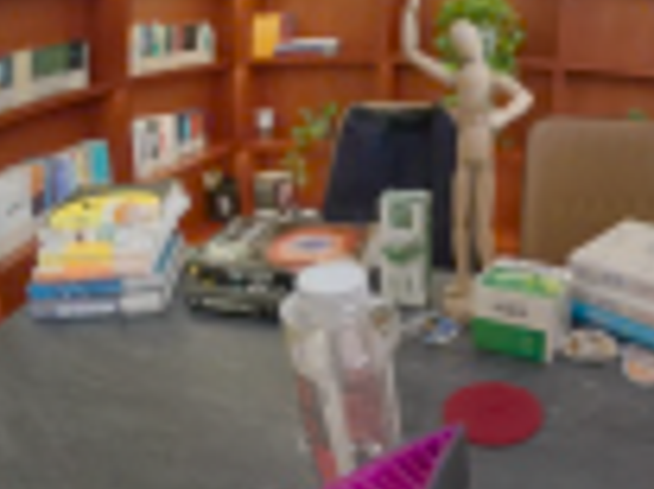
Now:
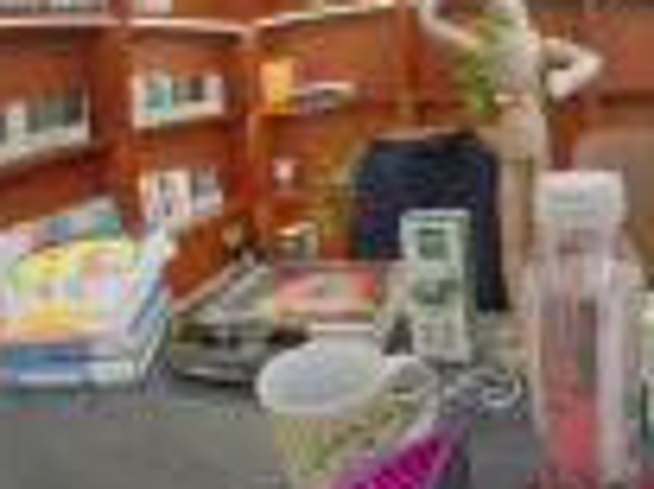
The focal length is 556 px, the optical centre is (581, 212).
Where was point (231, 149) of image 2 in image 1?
[217, 97]
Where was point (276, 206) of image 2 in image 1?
[255, 153]
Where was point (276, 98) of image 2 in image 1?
[263, 51]
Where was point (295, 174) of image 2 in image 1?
[275, 124]
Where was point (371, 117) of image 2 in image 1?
[351, 76]
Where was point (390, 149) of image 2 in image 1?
[369, 118]
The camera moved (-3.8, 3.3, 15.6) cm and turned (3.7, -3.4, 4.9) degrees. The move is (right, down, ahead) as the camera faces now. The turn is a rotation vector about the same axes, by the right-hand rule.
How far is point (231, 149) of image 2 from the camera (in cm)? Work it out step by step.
Same point in image 1: (217, 97)
Lens distortion: too large to triangulate
Estimated depth ≈ 244.1 cm
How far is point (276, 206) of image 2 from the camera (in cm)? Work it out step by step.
Same point in image 1: (255, 153)
Lens distortion: too large to triangulate
Estimated depth ≈ 252.1 cm
